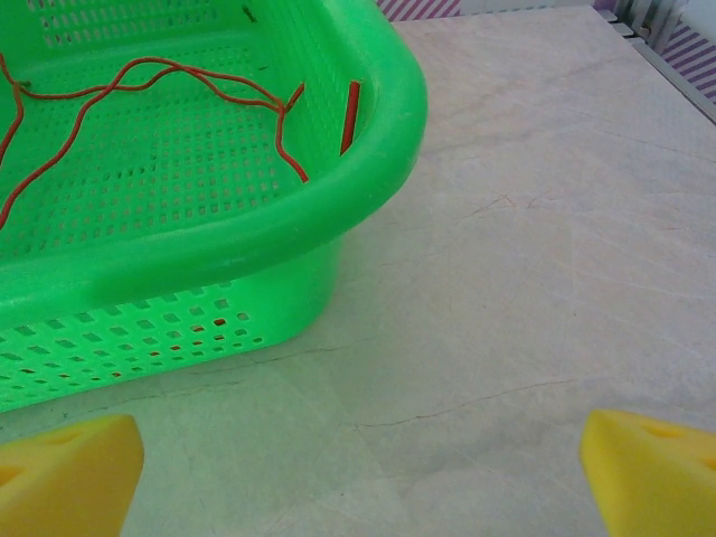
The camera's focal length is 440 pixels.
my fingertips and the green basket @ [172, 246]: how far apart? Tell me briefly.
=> That's about 2.2 inches.
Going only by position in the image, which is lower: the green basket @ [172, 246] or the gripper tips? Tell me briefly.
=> The gripper tips are lower in the image.
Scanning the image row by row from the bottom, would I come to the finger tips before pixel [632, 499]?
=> No.
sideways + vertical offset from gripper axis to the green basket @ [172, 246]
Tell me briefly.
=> Shift 1.5 inches to the left and 1.5 inches up.
